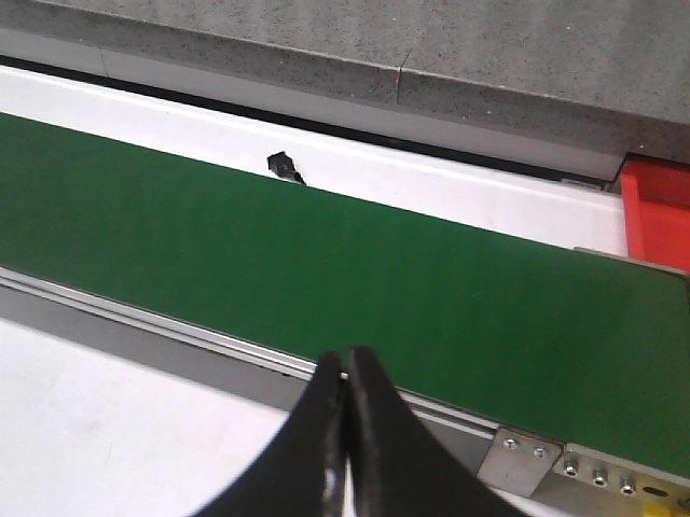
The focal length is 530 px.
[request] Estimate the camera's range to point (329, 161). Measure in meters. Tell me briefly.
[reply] The depth of point (329, 161) is 0.561 m.
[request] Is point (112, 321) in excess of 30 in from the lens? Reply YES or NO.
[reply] NO
